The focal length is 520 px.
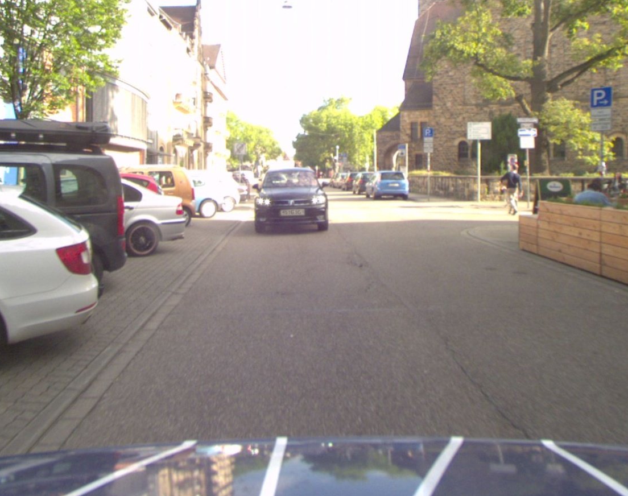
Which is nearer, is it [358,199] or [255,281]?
[255,281]

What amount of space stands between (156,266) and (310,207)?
4977 mm

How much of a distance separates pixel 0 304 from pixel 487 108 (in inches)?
1628

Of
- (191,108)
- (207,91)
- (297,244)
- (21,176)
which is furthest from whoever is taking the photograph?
(207,91)

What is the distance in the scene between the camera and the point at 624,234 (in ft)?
21.6

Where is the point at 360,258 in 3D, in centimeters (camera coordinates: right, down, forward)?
(82, 15, 973)

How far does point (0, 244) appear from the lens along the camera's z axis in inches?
146

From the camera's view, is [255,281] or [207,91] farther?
[207,91]

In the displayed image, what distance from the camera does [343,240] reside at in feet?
39.4

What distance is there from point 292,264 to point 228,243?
304cm

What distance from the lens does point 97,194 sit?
599cm

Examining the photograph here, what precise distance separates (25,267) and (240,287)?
3912 millimetres

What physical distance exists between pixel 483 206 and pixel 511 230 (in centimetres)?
843

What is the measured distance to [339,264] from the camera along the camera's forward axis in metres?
9.24

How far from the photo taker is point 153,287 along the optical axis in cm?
738

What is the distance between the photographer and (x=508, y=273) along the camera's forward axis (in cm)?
833

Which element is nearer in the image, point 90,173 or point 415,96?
point 90,173

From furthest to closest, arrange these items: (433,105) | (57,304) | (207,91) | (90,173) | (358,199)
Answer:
1. (207,91)
2. (433,105)
3. (358,199)
4. (90,173)
5. (57,304)

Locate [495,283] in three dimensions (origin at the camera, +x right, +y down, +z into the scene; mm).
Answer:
(2528, 464, 7643)

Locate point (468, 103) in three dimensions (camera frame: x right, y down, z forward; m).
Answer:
(12.14, -11.59, 40.79)

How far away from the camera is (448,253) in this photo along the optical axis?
10068 mm

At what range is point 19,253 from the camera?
3830 mm

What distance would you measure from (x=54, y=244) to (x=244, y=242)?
26.6 ft
